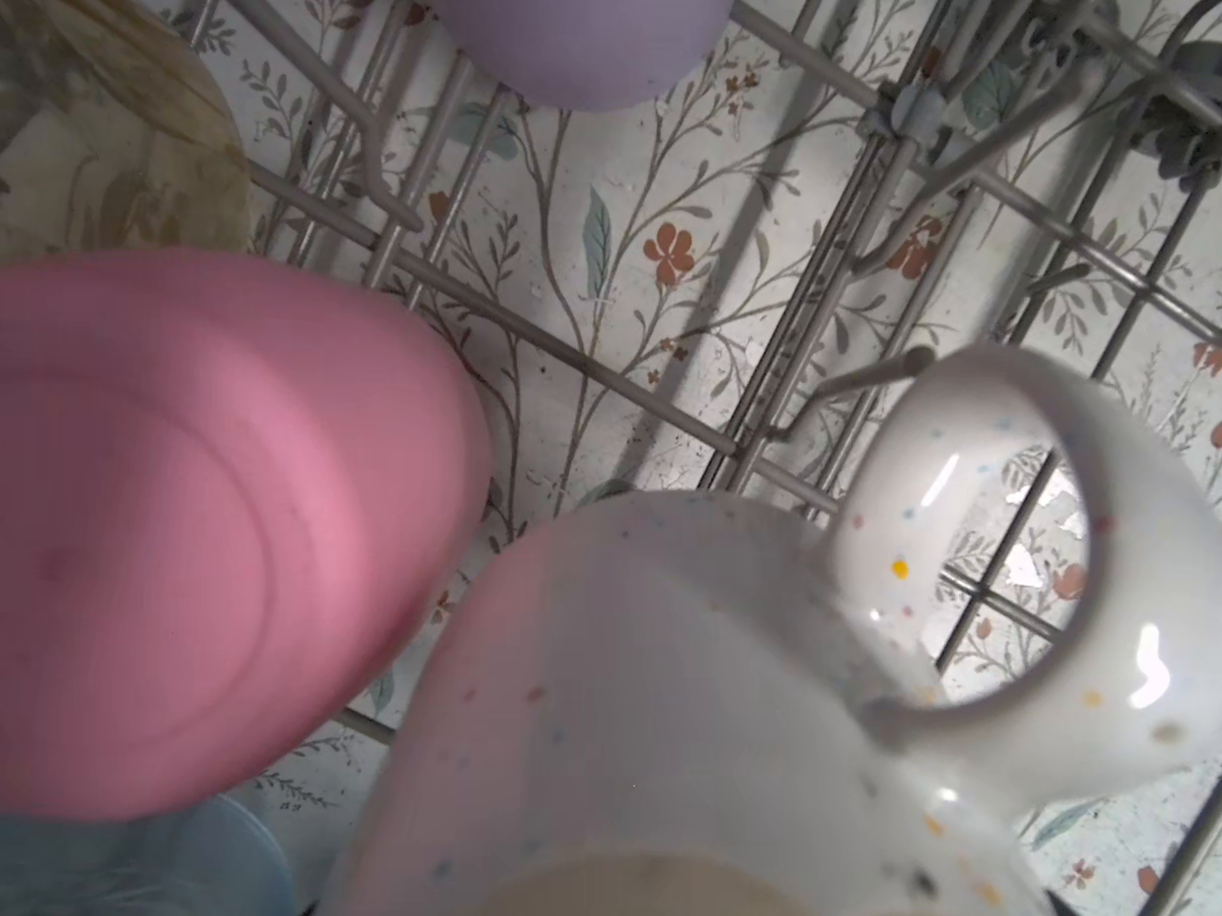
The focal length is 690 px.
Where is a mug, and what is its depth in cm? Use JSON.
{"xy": [686, 914], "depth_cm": 4.9}
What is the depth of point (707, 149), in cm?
20.6
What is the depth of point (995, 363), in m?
0.07
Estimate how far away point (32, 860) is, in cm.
14.6
